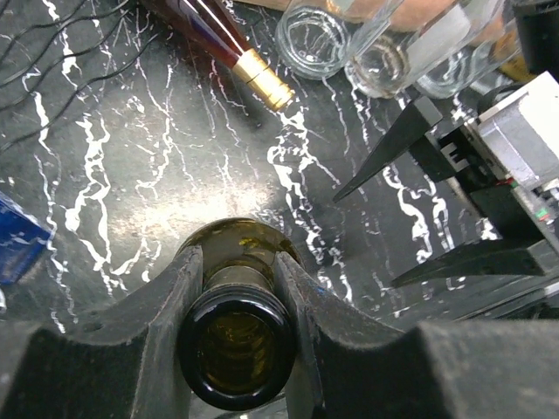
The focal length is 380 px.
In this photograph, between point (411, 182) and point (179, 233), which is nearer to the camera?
point (179, 233)

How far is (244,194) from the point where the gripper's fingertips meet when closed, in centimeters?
25.5

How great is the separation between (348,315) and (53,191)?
33.6 cm

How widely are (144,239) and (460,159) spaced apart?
0.279m

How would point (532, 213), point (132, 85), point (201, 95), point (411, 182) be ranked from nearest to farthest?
point (532, 213)
point (132, 85)
point (201, 95)
point (411, 182)

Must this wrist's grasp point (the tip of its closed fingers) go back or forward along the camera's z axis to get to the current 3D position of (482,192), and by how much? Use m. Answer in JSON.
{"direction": "forward", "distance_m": 0.126}

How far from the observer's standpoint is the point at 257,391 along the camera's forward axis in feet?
0.348

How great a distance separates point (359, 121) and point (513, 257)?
10.41 inches

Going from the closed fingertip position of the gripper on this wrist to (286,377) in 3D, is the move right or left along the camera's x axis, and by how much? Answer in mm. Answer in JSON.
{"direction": "right", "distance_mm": 19}

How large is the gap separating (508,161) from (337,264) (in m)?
0.244

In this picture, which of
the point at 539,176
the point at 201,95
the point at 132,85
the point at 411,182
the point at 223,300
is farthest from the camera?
the point at 411,182

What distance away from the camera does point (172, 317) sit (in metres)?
0.089

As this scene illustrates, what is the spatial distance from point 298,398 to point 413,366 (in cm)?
6.4

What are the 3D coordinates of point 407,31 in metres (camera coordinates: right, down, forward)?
(0.165, -0.231, 0.507)

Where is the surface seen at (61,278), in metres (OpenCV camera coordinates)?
(-0.196, 0.062, 0.320)

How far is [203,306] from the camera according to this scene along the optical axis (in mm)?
106

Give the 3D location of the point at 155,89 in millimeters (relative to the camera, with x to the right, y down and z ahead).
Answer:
(-131, -126, 387)

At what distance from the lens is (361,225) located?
1.460 feet

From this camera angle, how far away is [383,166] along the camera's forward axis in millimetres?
302

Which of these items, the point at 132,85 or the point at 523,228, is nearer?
the point at 523,228

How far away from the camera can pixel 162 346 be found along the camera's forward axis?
0.079 m

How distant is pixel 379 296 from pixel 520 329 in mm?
418

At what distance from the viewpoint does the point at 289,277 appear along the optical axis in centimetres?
11.6

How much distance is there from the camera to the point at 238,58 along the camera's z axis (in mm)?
371

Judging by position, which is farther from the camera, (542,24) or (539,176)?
(542,24)

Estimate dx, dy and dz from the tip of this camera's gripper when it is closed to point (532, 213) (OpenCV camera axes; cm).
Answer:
(17.0, -1.7, 9.4)

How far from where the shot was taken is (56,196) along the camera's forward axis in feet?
1.087
